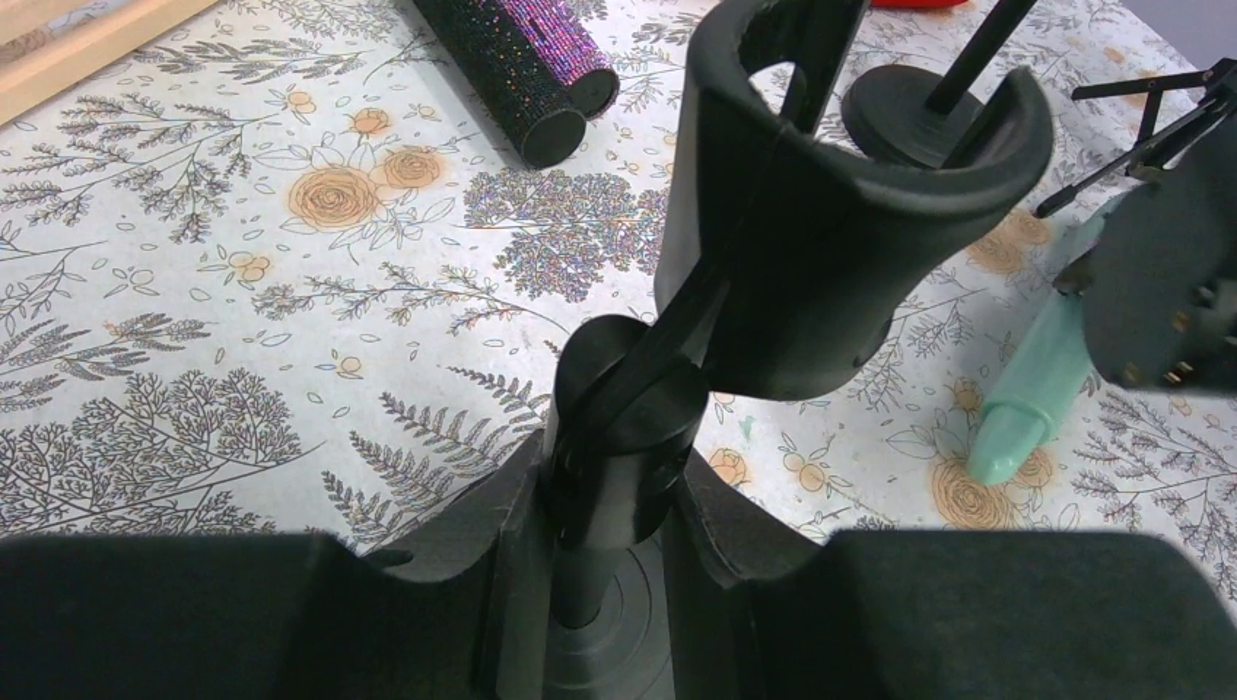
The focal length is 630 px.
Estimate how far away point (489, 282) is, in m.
0.290
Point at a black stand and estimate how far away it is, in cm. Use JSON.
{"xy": [908, 108], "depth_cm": 39.8}
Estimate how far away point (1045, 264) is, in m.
0.376
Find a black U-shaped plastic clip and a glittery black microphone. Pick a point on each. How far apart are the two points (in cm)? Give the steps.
Black U-shaped plastic clip: pixel (843, 225), depth ≈ 6.4 cm
Glittery black microphone: pixel (521, 91), depth ≈ 31.2 cm
Gap in the image plane ≈ 13.9 cm
Depth gap = 31.2 - 6.4 = 24.8 cm
Total distance = √(gap in the image plane² + depth gap²) = √(13.9² + 24.8²) = 28.4 cm
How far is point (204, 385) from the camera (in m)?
0.239
